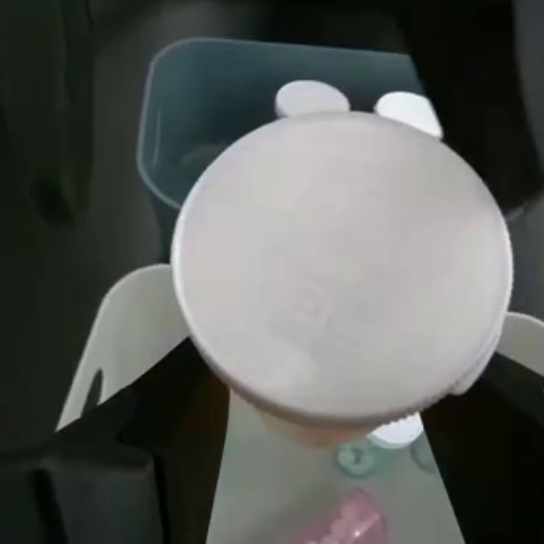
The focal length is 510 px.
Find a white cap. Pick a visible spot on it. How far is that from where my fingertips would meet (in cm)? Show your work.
Where the fingertips would meet: at (332, 342), depth ≈ 10.9 cm
White cap: at (342, 251), depth ≈ 6.2 cm
Ahead = object depth - fingertip depth = 6.2 - 10.9 = -4.7 cm
Right of the fingertips ≈ -0.3 cm
Down from the fingertips ≈ -1.9 cm
Total distance = sqrt(ahead^2 + right^2 + down^2) = sqrt((-4.7)^2 + (-0.3)^2 + (-1.9)^2) = 5.1 cm
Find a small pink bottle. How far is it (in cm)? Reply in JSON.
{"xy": [356, 513], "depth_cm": 22.1}
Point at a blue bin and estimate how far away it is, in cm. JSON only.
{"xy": [217, 79], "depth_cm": 33.1}
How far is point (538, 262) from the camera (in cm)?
34.0
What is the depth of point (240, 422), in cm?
24.9
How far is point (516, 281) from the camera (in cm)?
32.8
